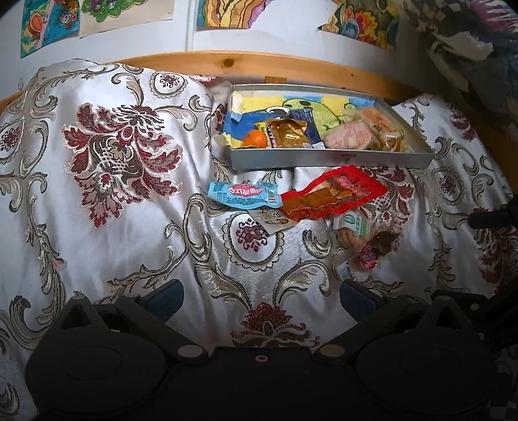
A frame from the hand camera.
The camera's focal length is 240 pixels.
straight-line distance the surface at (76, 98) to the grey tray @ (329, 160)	0.36 m.
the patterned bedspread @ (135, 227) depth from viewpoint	0.21 m.
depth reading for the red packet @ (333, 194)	0.29 m.
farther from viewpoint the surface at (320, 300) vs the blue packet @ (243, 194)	The blue packet @ (243, 194).
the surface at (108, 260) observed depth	0.20 m.
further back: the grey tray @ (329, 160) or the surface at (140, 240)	The grey tray @ (329, 160).
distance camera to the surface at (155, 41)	0.40 m.
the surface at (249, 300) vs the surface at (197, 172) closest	The surface at (249, 300).
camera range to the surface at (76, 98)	0.21 m.
